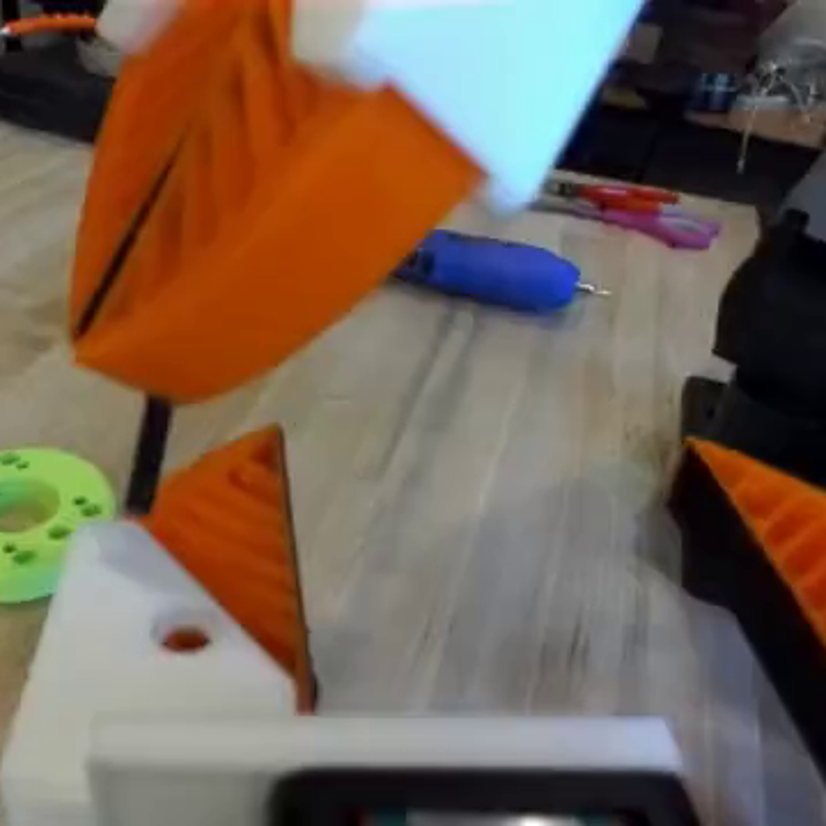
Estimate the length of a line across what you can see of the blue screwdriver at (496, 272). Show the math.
Actual span: about 4.3 cm
Endpoints: (489, 303), (504, 243)
Apparent span = sqrt((504 - 489)^2 + (303 - 243)^2) = 62 px
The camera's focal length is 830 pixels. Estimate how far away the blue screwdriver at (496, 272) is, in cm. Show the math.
Distance = focal length * actual span / apparent span = 830 * 4.3 / 62 = 57.6 cm
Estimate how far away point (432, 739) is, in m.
0.09
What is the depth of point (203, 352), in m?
0.11
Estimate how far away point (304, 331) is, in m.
0.11
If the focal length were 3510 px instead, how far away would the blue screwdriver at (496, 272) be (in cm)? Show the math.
Distance = focal length * actual span / apparent span = 3510 * 4.3 / 62 = 243.4 cm
